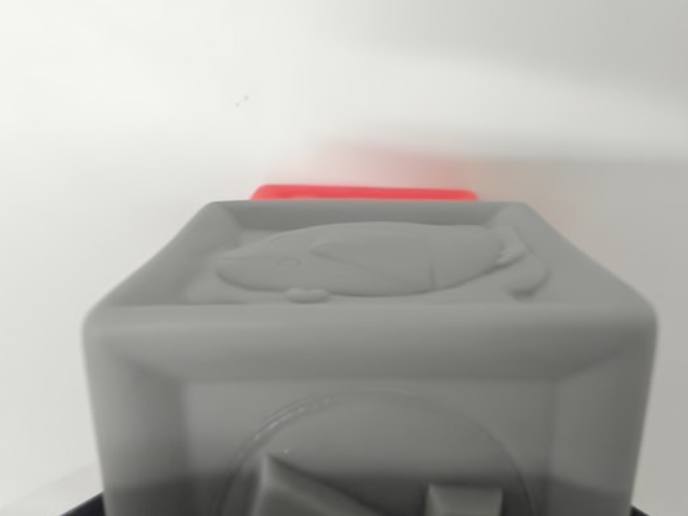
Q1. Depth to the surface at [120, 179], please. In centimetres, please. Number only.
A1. 16.2

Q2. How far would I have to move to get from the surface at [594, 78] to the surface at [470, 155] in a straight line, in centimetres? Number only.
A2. 3.3

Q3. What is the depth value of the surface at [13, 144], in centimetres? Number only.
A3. 16.1

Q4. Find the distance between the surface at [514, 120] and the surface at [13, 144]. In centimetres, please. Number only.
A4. 11.9

